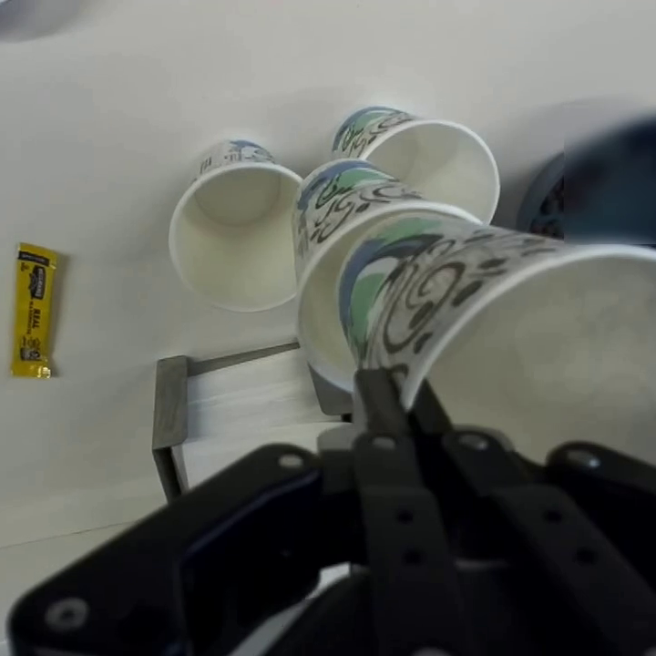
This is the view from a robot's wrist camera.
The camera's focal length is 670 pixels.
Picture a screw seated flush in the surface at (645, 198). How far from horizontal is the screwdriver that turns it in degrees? 88
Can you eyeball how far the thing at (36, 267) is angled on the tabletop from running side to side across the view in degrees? 75
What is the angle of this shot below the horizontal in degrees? 57
